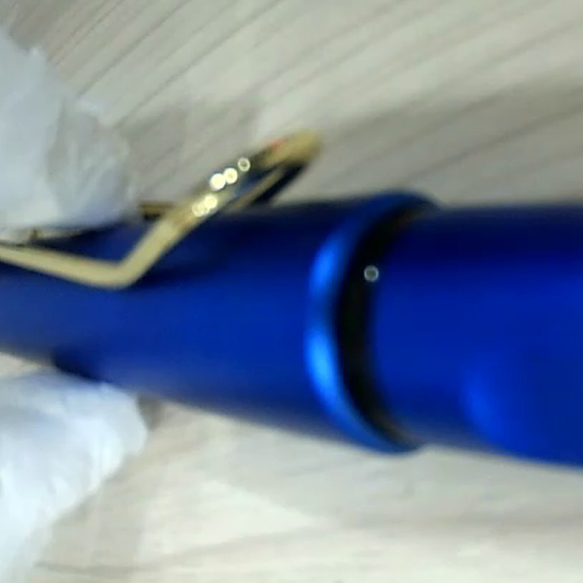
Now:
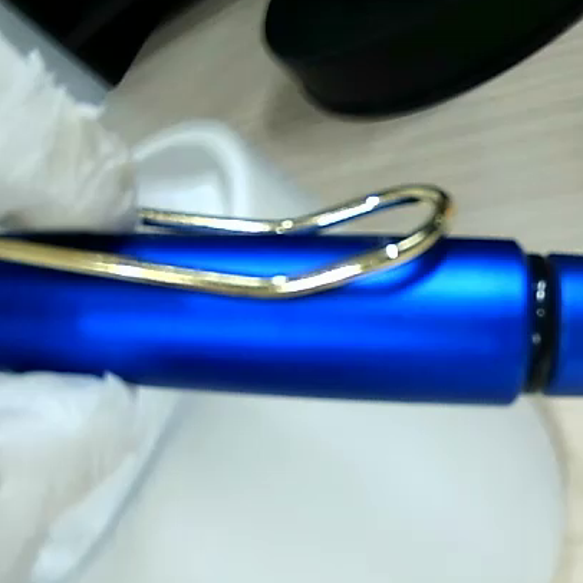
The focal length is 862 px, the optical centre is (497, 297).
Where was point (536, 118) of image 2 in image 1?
out of view
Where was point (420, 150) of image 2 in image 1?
out of view
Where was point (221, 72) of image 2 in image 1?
out of view
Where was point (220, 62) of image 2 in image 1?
out of view
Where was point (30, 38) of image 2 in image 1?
out of view
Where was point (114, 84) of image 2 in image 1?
out of view
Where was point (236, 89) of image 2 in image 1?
out of view
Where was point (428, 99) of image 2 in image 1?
out of view
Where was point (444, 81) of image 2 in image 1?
out of view
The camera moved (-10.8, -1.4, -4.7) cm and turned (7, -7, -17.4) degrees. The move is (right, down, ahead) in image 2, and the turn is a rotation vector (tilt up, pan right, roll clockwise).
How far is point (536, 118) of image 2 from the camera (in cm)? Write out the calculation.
Same point in image 1: out of view, so can't triangulate
Estimated depth ≈ 21.0 cm
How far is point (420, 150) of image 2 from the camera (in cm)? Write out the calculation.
Same point in image 1: out of view, so can't triangulate
Estimated depth ≈ 23.1 cm
